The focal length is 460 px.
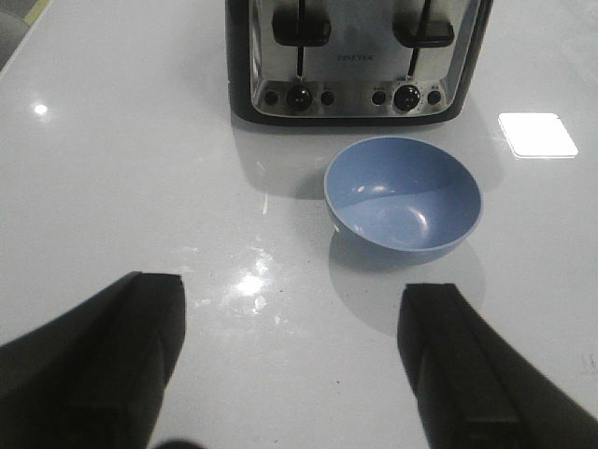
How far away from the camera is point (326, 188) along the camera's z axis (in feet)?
1.272

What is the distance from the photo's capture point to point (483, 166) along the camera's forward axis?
0.499 meters

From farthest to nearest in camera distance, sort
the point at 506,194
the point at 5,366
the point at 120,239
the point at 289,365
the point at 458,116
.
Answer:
1. the point at 458,116
2. the point at 506,194
3. the point at 120,239
4. the point at 289,365
5. the point at 5,366

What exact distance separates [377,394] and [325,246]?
5.34 inches

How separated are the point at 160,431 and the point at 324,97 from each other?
13.48 inches

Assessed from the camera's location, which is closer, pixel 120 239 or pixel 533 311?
pixel 533 311

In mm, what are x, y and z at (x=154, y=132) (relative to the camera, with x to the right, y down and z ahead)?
(-165, -81, 523)

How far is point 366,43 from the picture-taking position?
45.4 cm

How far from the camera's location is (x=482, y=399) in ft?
0.243

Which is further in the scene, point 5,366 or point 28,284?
point 28,284

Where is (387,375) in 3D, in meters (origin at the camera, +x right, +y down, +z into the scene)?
(0.065, 0.128, 0.344)

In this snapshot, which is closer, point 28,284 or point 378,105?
point 28,284

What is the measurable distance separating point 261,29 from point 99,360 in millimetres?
403

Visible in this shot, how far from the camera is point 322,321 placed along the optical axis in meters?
0.372

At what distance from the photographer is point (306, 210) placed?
1.481 ft

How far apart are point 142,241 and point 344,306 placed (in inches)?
7.54

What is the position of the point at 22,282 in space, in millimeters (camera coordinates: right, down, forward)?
(-233, 66, 388)

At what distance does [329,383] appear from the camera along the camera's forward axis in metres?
0.339

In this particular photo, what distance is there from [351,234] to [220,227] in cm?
13.4

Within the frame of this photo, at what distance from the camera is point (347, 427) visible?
12.60 inches

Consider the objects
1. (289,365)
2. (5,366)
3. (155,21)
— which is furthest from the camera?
(155,21)

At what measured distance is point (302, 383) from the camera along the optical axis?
1.111ft

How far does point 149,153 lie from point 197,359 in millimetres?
243
